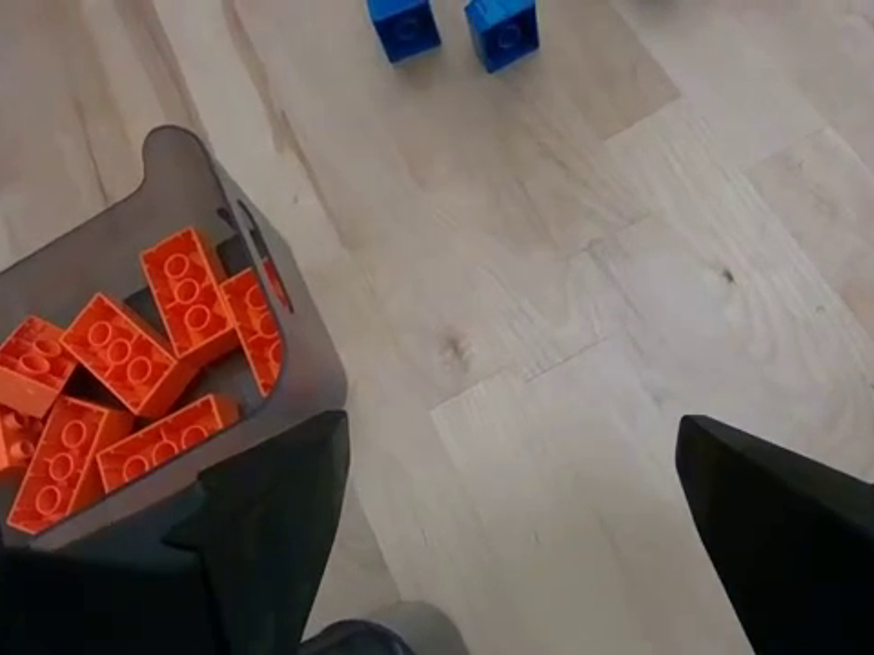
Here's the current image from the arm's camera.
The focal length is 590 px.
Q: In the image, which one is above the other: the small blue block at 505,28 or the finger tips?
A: The small blue block at 505,28 appears above the finger tips in the image.
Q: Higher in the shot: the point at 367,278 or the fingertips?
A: The point at 367,278 is higher in the shot.
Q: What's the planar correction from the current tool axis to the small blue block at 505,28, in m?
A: It's 0.010 m right and 0.097 m up in the gripper's frame.
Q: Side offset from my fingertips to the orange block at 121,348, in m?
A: Around 0.184 m left.
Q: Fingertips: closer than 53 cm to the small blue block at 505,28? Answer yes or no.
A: Yes
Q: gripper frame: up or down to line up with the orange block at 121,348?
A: In the tool frame, pointing straight at the orange block at 121,348 requires the gripper to move down.
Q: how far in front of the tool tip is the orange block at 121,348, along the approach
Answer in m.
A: About 0.178 m along the axis.
